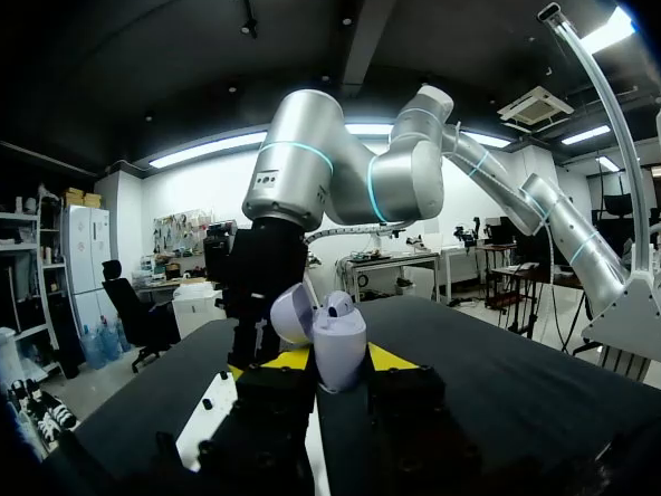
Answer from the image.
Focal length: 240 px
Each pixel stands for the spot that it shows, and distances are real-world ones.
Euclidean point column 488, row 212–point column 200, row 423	4.20m.
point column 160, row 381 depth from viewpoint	0.28m.
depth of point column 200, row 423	0.18m.
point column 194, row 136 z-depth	2.68m.
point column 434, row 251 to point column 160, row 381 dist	2.63m.
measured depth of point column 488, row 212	3.24m.
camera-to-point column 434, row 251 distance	2.46m.
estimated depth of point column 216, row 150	2.85m.
